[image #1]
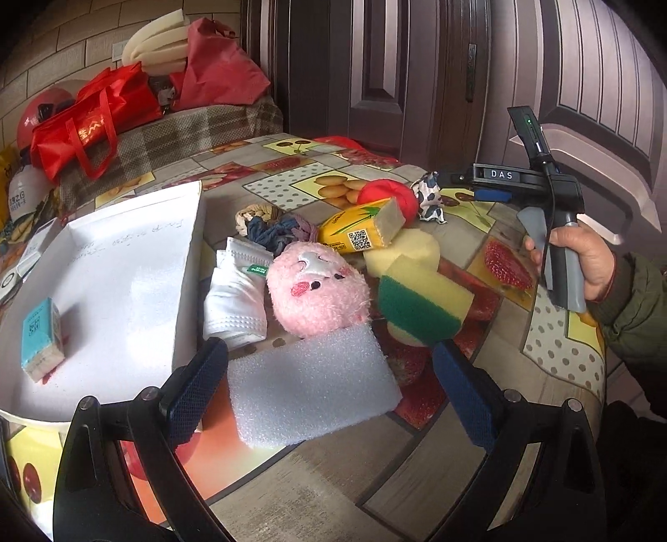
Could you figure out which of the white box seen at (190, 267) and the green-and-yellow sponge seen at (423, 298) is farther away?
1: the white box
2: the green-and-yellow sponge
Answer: 1
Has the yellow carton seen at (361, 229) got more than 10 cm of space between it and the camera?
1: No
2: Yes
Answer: 2
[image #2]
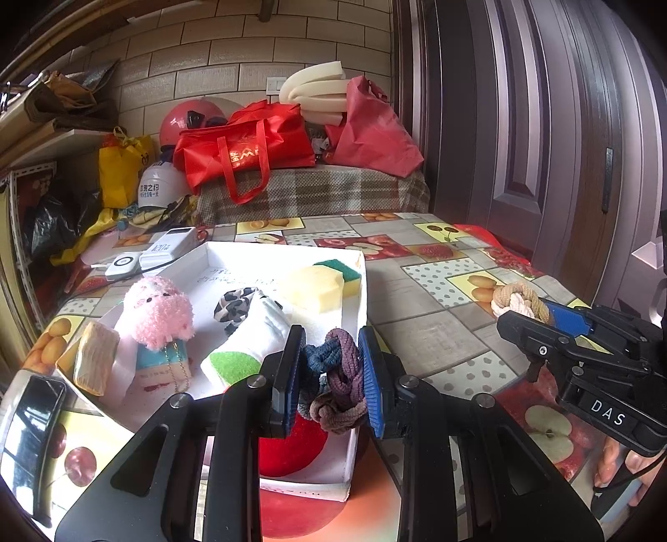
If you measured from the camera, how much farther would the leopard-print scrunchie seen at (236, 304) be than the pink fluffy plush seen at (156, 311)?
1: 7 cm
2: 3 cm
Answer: 1
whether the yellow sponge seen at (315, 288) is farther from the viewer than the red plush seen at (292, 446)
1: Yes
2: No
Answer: 1
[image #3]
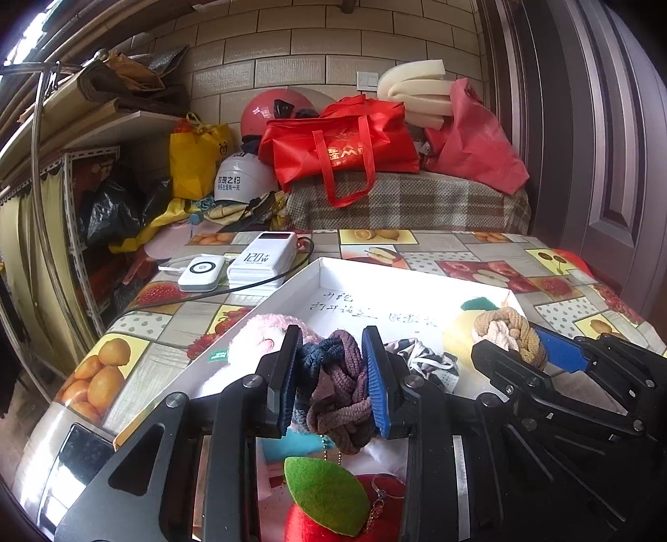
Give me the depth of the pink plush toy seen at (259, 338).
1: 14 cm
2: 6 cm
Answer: 1
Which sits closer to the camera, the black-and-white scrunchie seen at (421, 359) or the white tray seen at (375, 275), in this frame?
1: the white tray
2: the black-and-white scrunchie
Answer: 2
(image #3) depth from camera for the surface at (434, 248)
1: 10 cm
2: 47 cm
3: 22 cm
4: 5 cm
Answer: 2
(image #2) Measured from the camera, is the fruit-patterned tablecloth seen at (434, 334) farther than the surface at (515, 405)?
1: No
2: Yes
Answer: 2
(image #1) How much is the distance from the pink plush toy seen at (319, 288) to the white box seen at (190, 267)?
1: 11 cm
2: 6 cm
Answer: 1
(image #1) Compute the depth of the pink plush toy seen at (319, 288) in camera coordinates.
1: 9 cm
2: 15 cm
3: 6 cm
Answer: 2
